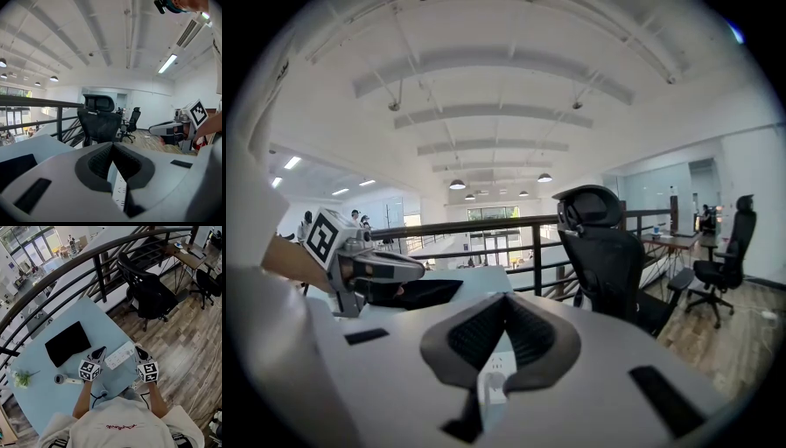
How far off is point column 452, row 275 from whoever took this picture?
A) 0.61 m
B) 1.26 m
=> A
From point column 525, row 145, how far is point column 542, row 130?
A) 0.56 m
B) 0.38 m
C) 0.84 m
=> C
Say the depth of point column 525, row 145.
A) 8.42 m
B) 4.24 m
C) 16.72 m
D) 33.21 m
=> B
